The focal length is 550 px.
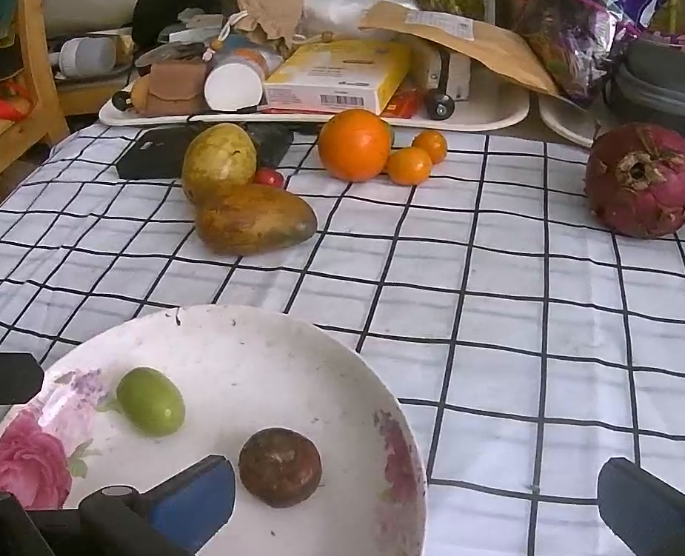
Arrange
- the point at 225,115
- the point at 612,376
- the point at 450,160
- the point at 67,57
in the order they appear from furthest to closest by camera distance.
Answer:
the point at 67,57 → the point at 225,115 → the point at 450,160 → the point at 612,376

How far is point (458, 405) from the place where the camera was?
248mm

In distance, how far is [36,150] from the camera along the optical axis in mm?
893

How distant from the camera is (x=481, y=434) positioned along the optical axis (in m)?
0.235

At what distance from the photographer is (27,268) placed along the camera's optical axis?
369 mm

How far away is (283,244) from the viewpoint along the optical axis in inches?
13.32

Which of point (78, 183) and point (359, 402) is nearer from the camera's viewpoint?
point (359, 402)

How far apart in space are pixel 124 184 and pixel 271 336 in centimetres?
25.0

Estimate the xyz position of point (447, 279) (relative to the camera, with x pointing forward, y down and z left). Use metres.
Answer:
(0.315, 0.001, -0.060)

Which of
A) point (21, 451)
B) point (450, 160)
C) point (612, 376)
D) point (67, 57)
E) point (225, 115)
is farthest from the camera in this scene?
point (67, 57)

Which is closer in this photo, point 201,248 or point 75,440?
point 75,440

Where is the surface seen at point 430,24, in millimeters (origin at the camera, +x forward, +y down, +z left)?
(429, -215, -68)

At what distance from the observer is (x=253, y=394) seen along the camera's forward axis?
0.837 ft

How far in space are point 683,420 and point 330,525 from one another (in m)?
0.173

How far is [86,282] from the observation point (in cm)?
34.9

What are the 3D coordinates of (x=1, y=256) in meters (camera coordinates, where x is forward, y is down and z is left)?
(0.387, -0.023, 0.276)

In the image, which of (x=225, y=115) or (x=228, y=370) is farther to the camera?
(x=225, y=115)

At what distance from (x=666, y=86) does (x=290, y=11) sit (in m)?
0.355

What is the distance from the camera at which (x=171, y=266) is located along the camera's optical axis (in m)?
0.349

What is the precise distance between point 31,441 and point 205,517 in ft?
0.570

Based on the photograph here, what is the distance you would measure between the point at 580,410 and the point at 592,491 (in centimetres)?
4.3

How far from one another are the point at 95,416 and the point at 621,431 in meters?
0.254

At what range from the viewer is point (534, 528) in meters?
0.198
